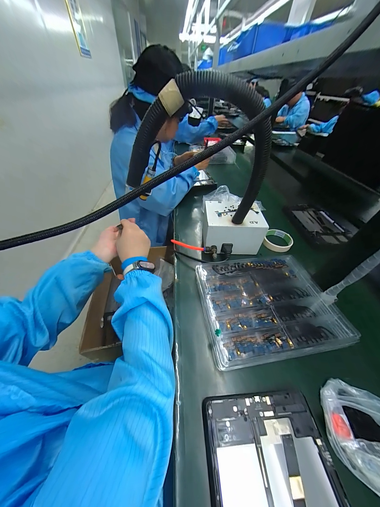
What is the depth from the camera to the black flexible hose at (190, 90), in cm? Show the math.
Edge pixels: (180, 74), (240, 223)
Physical size across the view ≈ 32.6 cm
Apparent size = √((240 − 180)² + (223 − 74)²) = 161 px
Focal length ≈ 160 px
Depth = focal length × physical size / apparent size = 160 × 32.6 / 161 = 32.4 cm
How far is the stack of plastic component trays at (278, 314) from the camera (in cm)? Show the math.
Edge pixels: (214, 363), (360, 334)
Physical size across the view ≈ 33.2 cm
Apparent size = √((360 − 214)² + (363 − 334)²) = 149 px
Depth = focal length × physical size / apparent size = 160 × 33.2 / 149 = 35.7 cm
